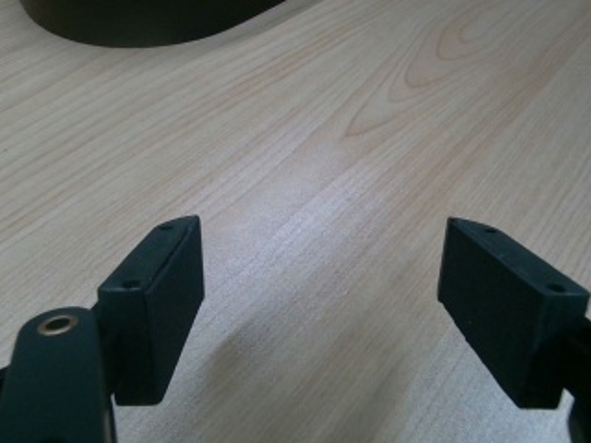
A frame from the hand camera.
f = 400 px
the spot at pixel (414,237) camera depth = 5.5 in
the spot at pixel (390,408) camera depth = 4.3 in
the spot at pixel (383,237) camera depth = 5.5 in
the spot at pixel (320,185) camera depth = 6.0 in
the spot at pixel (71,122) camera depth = 6.5 in
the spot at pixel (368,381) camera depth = 4.4 in
